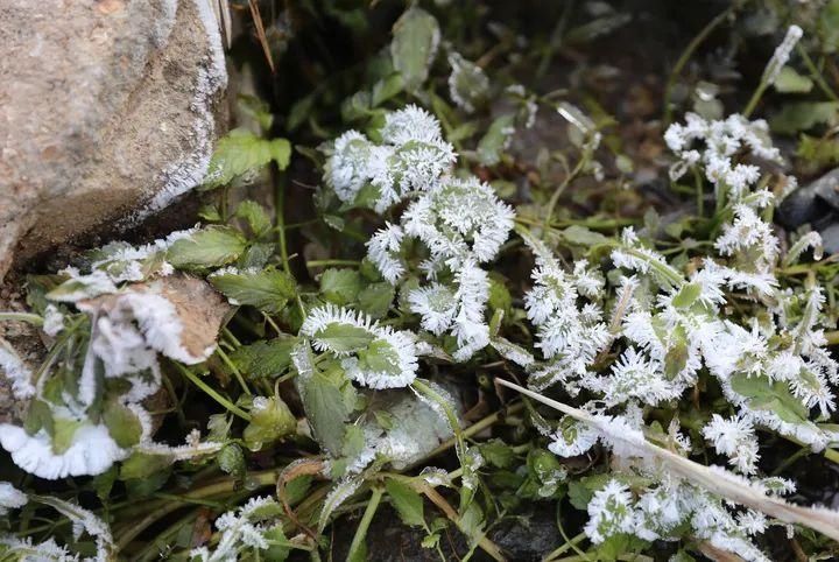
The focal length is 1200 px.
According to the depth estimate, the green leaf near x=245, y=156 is 38cm from the camera.
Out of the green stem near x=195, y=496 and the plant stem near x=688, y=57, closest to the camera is the green stem.
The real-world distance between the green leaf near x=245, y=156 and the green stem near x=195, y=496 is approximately 11cm.
